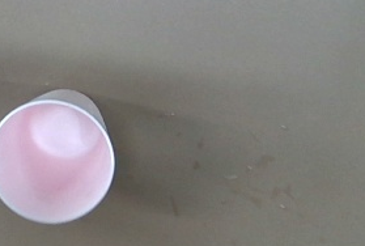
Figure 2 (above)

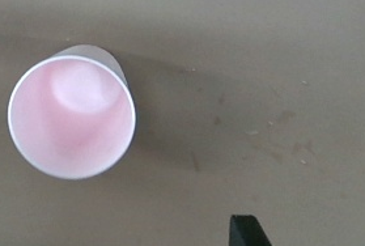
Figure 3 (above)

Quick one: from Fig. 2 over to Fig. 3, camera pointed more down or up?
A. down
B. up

A. down

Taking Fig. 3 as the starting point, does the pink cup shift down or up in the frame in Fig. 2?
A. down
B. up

A. down

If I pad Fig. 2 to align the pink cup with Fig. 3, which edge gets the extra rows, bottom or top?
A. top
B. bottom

B. bottom

